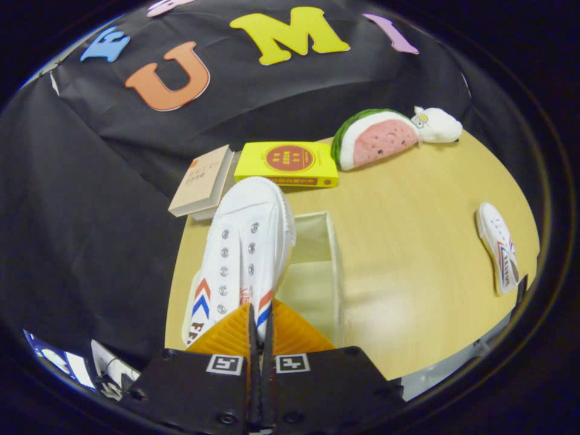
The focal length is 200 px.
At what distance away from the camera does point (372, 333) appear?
0.266 meters

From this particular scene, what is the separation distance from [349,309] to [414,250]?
189 millimetres

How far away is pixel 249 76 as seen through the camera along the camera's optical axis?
499 mm

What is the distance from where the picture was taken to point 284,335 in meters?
0.093

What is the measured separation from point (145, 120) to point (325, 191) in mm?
773

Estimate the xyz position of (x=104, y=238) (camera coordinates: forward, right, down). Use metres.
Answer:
(0.507, -0.737, 0.094)

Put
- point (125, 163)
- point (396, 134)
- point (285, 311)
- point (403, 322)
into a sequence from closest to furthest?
point (285, 311)
point (403, 322)
point (396, 134)
point (125, 163)

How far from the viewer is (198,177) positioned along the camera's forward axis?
52.7 centimetres

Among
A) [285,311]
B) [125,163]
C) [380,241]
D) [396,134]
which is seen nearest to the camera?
[285,311]

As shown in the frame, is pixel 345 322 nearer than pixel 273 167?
Yes

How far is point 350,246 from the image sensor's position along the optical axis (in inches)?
15.68

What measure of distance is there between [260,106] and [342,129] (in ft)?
1.114

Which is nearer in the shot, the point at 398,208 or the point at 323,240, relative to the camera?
the point at 323,240

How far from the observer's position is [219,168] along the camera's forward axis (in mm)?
512

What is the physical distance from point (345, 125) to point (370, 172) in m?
0.163

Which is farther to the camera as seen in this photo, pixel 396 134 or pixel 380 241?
pixel 396 134

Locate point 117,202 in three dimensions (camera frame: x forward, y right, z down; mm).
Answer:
(585, -727, -83)

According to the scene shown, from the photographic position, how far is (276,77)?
51.3 cm

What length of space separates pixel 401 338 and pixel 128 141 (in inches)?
45.58

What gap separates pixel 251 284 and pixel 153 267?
0.865m

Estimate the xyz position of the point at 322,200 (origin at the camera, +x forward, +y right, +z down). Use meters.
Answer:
(0.496, 0.085, -0.050)

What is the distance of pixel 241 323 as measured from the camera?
0.343ft

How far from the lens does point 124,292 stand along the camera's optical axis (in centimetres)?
53.9
